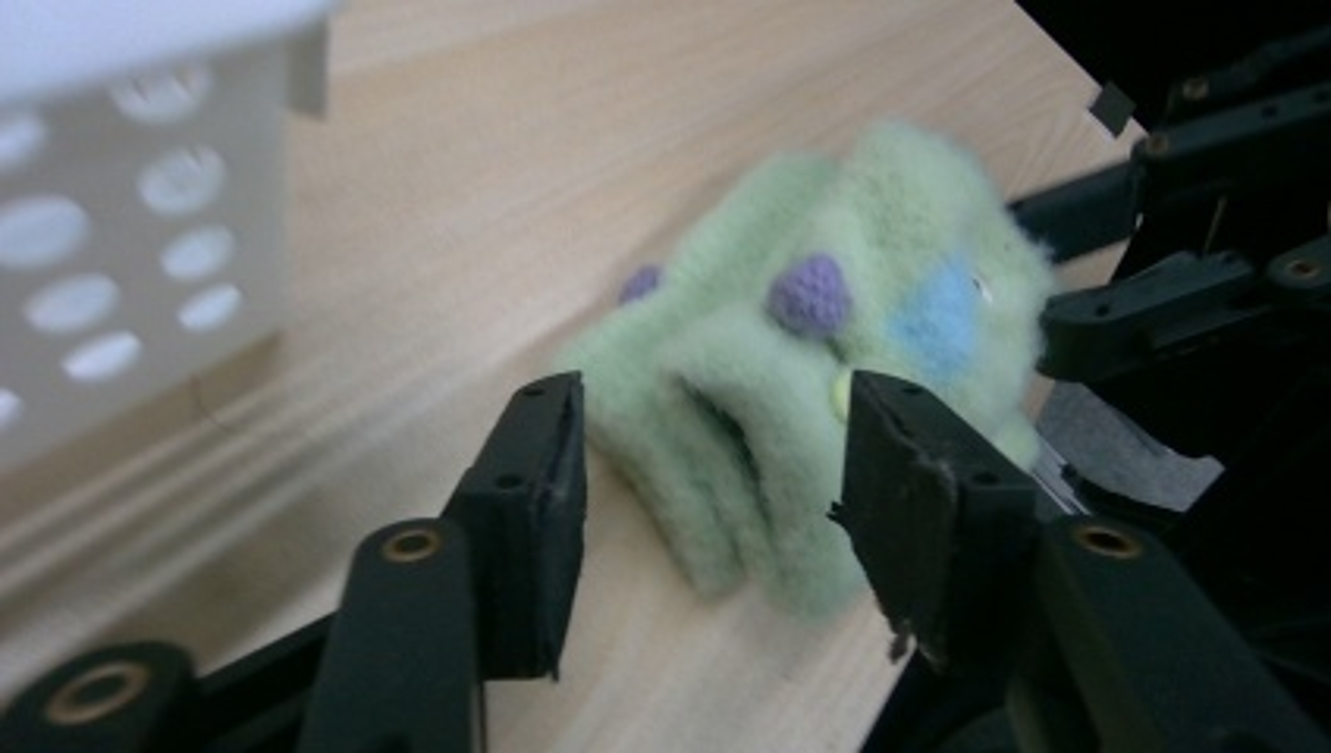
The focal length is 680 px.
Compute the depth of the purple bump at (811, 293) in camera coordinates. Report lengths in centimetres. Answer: 13.0 centimetres.
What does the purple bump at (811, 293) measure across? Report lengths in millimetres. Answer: 15 millimetres.
